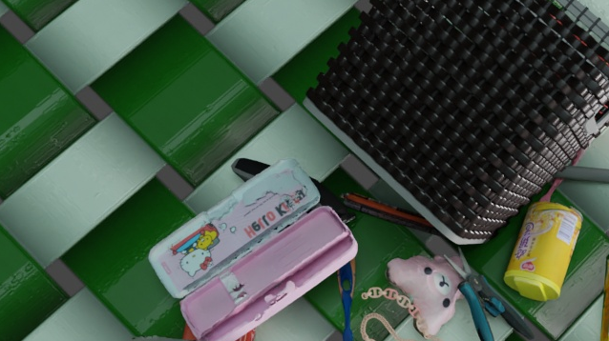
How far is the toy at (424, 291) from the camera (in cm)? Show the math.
Opposite edges: (393, 258), (437, 334)
True size parallel to the image plane ≈ 10.1 cm
Apparent size = sqrt((437 - 393)^2 + (334 - 258)^2) = 88 px
Focal length ≈ 880 px
Distance = focal length * true size / apparent size = 880 * 10.1 / 88 = 101.0 cm
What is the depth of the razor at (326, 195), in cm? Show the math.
Opposite edges: (232, 164), (355, 215)
True size parallel to the image plane ≈ 15.7 cm
Apparent size = sqrt((355 - 232)^2 + (215 - 164)^2) = 133 px
Distance = focal length * true size / apparent size = 880 * 15.7 / 133 = 103.9 cm
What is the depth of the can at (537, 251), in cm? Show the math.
Opposite edges: (559, 203), (527, 298)
True size parallel to the image plane ≈ 11.7 cm
Apparent size = sqrt((559 - 527)^2 + (298 - 203)^2) = 100 px
Distance = focal length * true size / apparent size = 880 * 11.7 / 100 = 103.0 cm
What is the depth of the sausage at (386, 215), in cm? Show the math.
Opposite edges: (342, 199), (438, 231)
True size parallel to the image plane ≈ 12.0 cm
Apparent size = sqrt((438 - 342)^2 + (231 - 199)^2) = 101 px
Distance = focal length * true size / apparent size = 880 * 12.0 / 101 = 104.6 cm
